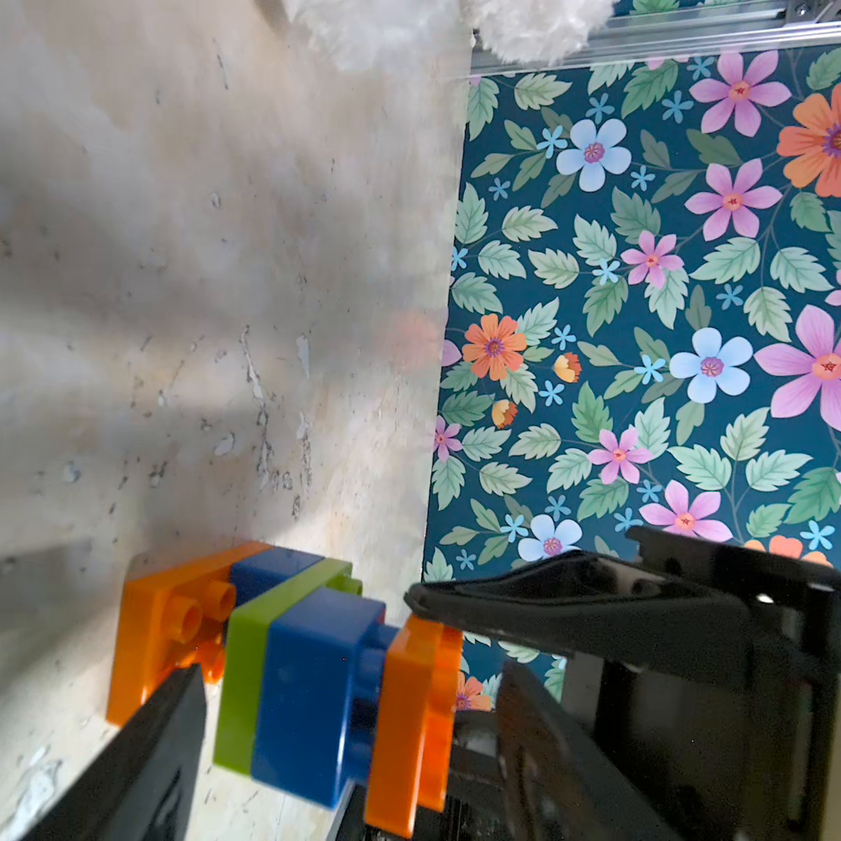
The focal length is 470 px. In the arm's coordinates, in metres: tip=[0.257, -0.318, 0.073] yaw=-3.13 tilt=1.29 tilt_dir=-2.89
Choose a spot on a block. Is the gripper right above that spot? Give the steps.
Block: pixel (332, 638)
Going straight down, the gripper lands at: (325, 681)
Gap right in the picture ≈ 0.003 m
Gap up in the picture ≈ 0.008 m
Picture right, in the arm's axes = (cos(yaw), sin(yaw)) = (cos(-3.13), sin(-3.13)) = (-1.000, -0.012)
Picture up, in the arm's axes = (-sin(yaw), cos(yaw)) = (0.012, -1.000)
Move = gap right × picture right + gap up × picture up = 0.003 × (-1.000, -0.012) + 0.008 × (0.012, -1.000) = (-0.003, -0.008) m
Target = tip + move = (0.257, -0.318) + (-0.003, -0.008) = (0.254, -0.326) m
Length of the move = √((-0.003)² + (-0.008)²) = 0.009 m
Lined up (within 0.02 m)? 0.009 < 0.02, so yes
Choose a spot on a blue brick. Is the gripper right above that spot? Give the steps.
Blue brick: pixel (276, 565)
Going straight down, the gripper lands at: (325, 681)
Gap right in the picture ≈ 0.038 m (measured parallel to the ground, though from here the point appears left of the landing spot)
Gap up in the picture ≈ 0.000 m
Picture right, in the arm's axes = (cos(yaw), sin(yaw)) = (cos(-3.13), sin(-3.13)) = (-1.000, -0.012)
Picture up, in the arm's axes = (-sin(yaw), cos(yaw)) = (0.012, -1.000)
Move = gap right × picture right + gap up × picture up = 0.038 × (-1.000, -0.012) + 0.000 × (0.012, -1.000) = (-0.038, 0.000) m
Target = tip + move = (0.257, -0.318) + (-0.038, 0.000) = (0.219, -0.318) m
Length of the move = √((-0.038)² + 0.000²) = 0.038 m
Lined up (within 0.02 m)? 0.038 ≥ 0.02, so no
